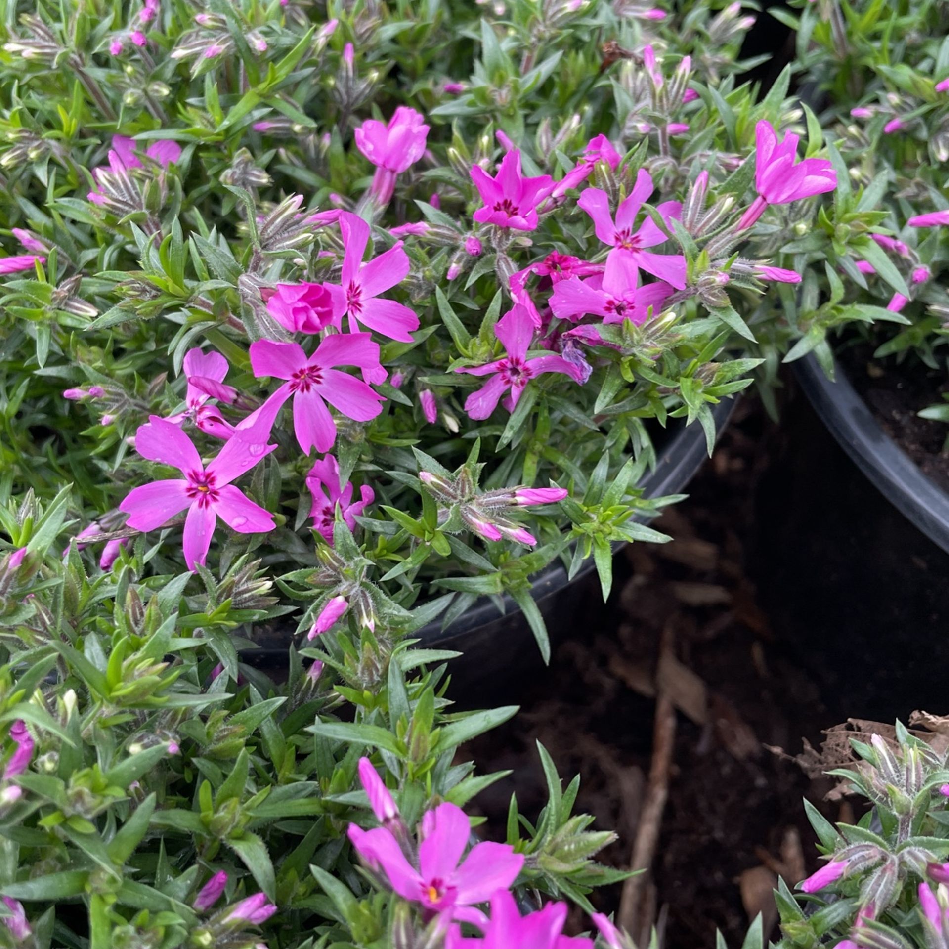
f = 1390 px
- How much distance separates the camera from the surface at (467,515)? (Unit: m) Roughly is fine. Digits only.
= 0.21
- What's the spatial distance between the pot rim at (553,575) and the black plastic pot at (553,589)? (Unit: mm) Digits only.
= 4
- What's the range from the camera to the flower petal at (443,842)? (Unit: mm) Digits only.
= 169
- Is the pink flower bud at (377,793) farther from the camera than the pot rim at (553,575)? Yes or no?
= No.
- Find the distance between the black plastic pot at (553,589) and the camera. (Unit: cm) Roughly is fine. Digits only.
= 25
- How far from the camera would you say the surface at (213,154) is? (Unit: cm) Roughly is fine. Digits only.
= 24
